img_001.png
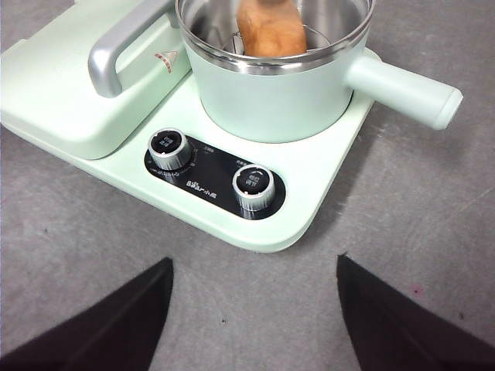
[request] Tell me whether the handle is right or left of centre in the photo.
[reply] right
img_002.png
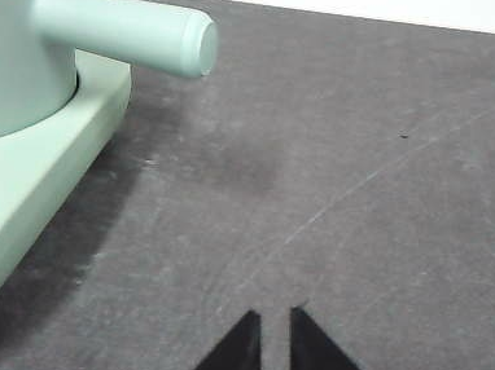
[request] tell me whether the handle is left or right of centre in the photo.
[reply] left
